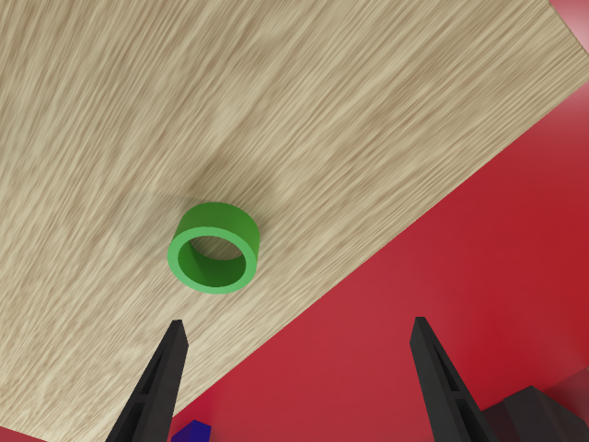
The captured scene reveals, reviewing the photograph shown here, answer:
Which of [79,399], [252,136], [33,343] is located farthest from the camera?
[79,399]

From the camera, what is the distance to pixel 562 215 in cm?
129.4

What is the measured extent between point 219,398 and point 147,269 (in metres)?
1.652

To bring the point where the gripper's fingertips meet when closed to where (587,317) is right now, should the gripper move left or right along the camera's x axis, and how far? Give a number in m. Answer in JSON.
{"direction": "right", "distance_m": 1.171}

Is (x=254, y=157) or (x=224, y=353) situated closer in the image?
(x=254, y=157)

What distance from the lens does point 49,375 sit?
2.124 feet

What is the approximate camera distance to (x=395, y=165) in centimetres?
42.0

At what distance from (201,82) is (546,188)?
123.2 cm

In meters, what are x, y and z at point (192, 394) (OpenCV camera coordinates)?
(-0.175, 0.298, 0.675)

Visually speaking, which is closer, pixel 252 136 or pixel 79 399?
pixel 252 136

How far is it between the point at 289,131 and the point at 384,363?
1.596m

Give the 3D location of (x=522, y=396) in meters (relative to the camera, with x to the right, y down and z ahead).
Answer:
(1.069, 0.823, 1.845)

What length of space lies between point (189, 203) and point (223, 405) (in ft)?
5.940

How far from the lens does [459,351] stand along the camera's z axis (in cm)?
170.5

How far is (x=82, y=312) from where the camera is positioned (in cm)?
55.9

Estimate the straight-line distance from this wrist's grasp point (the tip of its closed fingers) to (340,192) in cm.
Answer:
32.6

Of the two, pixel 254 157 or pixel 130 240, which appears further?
pixel 130 240

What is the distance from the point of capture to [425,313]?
5.154 feet

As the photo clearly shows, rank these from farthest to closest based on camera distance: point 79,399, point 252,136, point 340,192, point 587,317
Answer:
point 587,317, point 79,399, point 340,192, point 252,136

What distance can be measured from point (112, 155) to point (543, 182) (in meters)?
1.261

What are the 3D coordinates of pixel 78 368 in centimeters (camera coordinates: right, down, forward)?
(-34.9, 23.9, 63.6)

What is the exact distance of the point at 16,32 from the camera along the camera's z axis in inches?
13.75

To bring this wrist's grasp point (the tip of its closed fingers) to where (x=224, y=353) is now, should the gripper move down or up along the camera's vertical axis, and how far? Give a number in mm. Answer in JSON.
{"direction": "down", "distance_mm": 169}

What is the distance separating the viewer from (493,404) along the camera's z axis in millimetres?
1941

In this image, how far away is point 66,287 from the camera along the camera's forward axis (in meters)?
0.531

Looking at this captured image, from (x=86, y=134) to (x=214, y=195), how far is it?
0.471ft

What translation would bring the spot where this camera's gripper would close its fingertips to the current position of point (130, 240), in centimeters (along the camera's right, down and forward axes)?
(-20.3, -1.1, 35.8)
